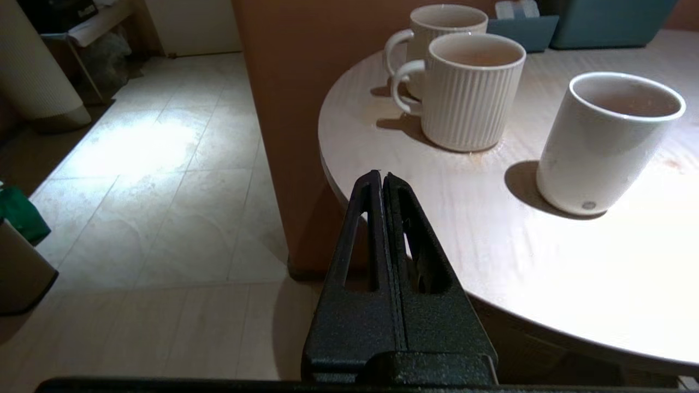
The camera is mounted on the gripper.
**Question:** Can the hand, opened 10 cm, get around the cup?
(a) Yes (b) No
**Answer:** a

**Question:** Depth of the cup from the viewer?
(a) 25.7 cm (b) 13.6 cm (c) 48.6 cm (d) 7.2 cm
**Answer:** a

